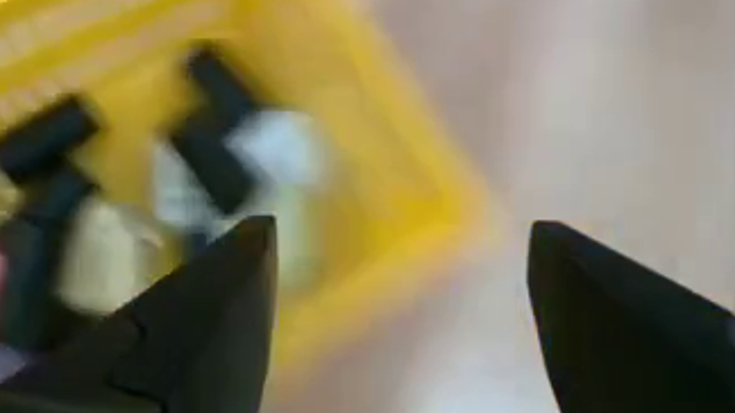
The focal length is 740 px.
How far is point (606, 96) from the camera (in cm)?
25.0
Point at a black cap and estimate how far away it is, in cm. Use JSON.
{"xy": [32, 144], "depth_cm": 20.0}
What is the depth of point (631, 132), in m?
0.247
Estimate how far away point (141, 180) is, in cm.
21.6
